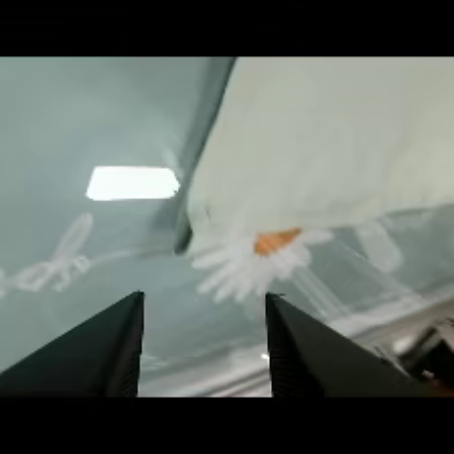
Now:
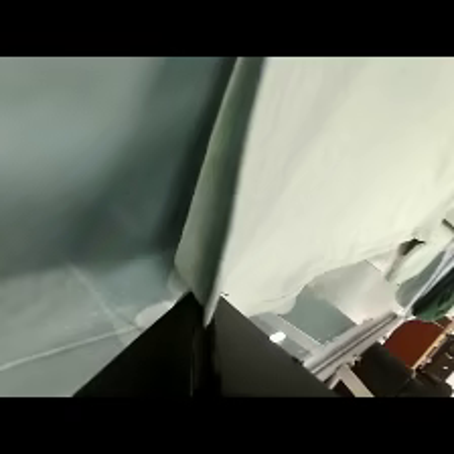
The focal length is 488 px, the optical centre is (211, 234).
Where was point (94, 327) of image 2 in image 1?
[159, 242]
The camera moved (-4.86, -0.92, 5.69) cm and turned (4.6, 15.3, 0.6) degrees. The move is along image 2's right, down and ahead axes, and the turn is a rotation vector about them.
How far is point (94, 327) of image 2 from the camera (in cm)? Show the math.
In image 1: (159, 242)
Lens distortion: small
Corrected for the turn = (159, 242) rotated by (-4.6, -15.3, -0.6) degrees = (20, 285)
Parallax in x = 20 − 94 = -74 px
Pixels from centre = 20 − 211 = -191 px
Depth = (focal length × move right − pixels from centre × move ahead) ÷ parallax = (488 × (-4.86) − (-191) × 5.69) ÷ (-74) = (-2371.68 − (-1086.79)) ÷ (-74) = -1284.89 ÷ (-74) = 17.4 cm
